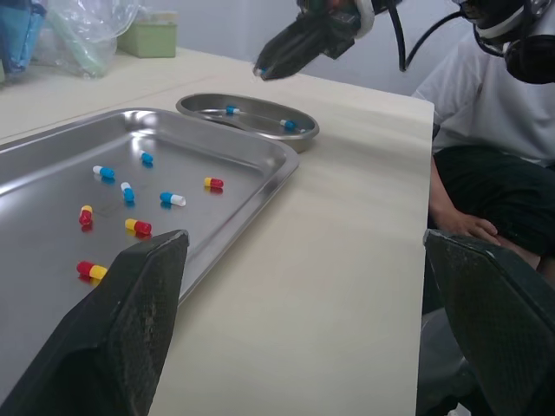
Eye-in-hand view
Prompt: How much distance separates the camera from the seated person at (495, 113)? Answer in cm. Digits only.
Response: 87.8

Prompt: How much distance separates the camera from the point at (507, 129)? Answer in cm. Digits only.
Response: 88.4

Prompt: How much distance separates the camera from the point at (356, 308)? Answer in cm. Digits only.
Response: 20.5

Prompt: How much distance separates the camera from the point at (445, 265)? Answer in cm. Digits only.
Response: 9.1

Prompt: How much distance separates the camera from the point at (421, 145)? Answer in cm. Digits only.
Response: 46.1

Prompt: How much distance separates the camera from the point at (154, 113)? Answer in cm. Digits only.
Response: 36.8

